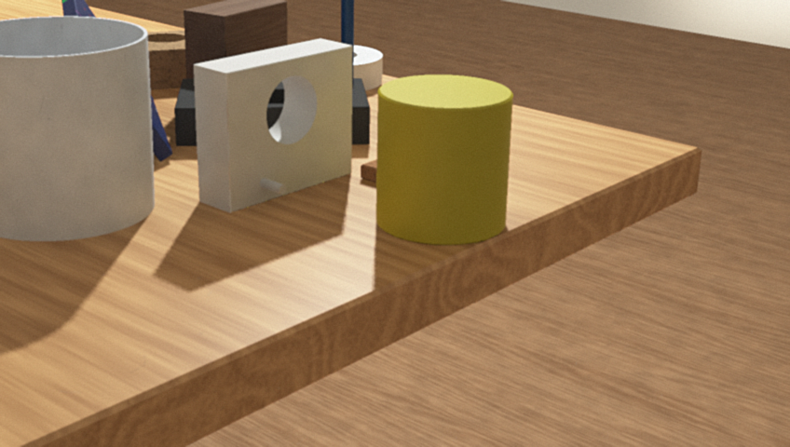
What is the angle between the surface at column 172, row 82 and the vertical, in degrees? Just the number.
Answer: 0
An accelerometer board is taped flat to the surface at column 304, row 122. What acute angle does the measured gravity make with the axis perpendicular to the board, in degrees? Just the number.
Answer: 53
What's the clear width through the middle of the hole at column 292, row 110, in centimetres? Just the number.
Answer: 3.5
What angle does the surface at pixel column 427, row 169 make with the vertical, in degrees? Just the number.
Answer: 0
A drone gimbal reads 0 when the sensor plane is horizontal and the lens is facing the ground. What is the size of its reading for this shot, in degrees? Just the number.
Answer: 69
